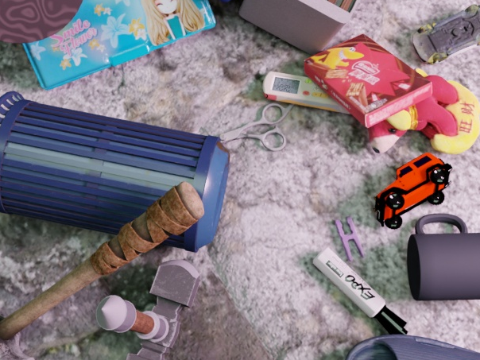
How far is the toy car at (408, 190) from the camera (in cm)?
82.0
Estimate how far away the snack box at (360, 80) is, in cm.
84.0
